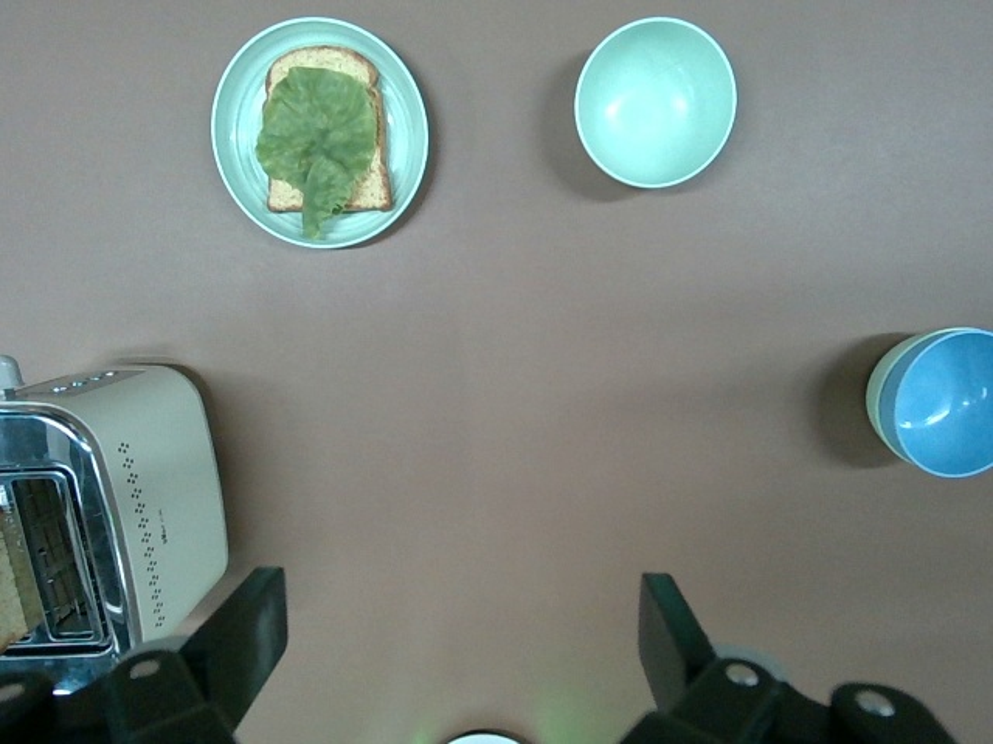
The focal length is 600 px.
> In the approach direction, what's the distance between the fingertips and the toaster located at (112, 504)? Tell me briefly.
Approximately 29.9 cm.
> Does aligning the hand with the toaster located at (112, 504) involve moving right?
No
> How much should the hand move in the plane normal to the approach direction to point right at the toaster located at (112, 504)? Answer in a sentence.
The gripper should go 29.6 cm left and 6.3 cm down.
